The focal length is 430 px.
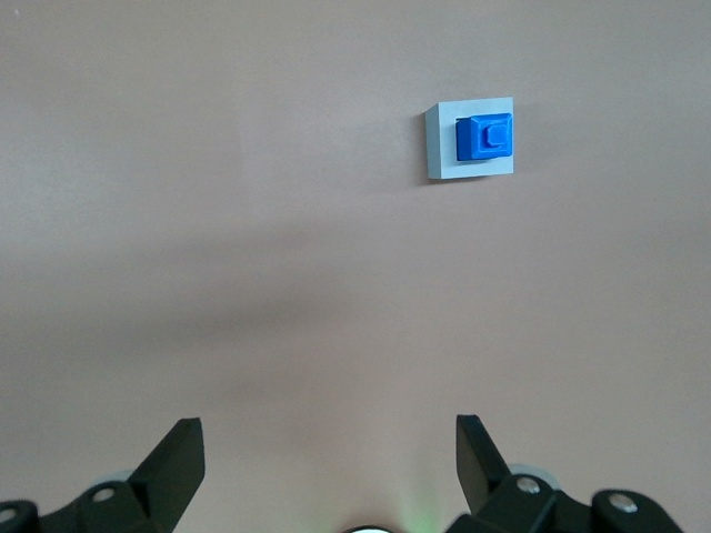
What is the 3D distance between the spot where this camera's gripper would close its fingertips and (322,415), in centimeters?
54.2

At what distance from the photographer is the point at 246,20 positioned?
0.548m

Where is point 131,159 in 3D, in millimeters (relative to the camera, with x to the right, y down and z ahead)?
(-309, -146, 575)

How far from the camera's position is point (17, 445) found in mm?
648

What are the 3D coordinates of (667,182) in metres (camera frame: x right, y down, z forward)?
(0.448, -0.124, 0.620)

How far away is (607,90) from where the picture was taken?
590mm

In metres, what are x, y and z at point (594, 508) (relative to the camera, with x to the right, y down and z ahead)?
(0.052, 0.054, 0.094)

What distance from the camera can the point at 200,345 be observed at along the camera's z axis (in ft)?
2.072

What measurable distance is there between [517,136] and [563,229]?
6.05 inches

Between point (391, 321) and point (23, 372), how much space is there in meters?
0.549

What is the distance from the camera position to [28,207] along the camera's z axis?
580mm

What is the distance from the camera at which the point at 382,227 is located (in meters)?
0.612

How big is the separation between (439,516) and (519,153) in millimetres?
598

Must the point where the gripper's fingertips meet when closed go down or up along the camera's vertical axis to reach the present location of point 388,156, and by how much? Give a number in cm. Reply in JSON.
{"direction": "up", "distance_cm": 20.7}

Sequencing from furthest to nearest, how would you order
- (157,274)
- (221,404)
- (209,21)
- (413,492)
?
(413,492), (221,404), (157,274), (209,21)

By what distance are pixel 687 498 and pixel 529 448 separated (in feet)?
1.008

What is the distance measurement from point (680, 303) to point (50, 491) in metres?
1.028

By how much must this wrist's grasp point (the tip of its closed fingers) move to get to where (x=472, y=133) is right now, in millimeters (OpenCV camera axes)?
(138, -206, 334)

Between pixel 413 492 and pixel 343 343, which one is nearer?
pixel 343 343

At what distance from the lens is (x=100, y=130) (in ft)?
1.854

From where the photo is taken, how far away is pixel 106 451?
0.659m

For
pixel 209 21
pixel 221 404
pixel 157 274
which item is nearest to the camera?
pixel 209 21

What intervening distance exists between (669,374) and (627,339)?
0.331 feet

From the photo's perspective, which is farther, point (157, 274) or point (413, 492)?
point (413, 492)

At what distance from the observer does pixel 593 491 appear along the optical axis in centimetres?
72.1

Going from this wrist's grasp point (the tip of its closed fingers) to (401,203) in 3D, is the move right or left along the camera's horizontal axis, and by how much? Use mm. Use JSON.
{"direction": "right", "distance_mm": 68}
